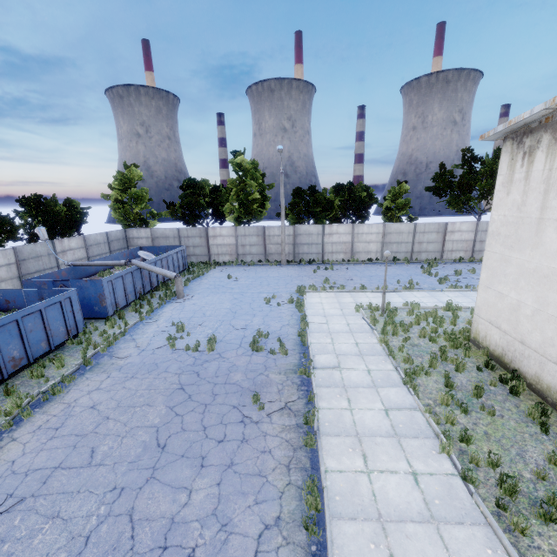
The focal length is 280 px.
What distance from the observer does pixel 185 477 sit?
632 centimetres

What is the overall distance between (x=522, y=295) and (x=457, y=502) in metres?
6.84

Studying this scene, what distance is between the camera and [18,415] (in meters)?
8.34

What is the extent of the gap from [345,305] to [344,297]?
61.4 inches

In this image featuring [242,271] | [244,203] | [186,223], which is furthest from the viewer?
[186,223]

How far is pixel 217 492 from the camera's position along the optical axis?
5.97 metres

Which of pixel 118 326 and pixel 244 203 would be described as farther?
pixel 244 203

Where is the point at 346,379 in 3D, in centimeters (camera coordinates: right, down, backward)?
(236, 348, -964)

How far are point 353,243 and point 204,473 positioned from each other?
2442 centimetres

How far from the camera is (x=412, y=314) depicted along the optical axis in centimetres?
1465

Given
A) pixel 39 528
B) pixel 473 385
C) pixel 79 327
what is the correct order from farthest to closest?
pixel 79 327 → pixel 473 385 → pixel 39 528

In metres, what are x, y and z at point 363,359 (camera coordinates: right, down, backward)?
(3.28, 3.15, -10.77)

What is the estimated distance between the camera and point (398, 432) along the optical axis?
291 inches

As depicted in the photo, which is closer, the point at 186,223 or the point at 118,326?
the point at 118,326

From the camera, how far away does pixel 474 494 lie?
5.65 metres

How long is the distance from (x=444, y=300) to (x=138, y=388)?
16.6 meters

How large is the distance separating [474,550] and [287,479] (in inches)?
138

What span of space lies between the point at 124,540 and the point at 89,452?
2.73 meters

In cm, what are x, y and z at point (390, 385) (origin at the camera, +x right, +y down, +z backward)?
(372, 355, -927)

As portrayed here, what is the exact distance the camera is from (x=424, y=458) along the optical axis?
21.7 ft

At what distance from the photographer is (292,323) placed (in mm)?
14180

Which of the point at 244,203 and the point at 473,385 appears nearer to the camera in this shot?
the point at 473,385

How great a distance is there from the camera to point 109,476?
638cm
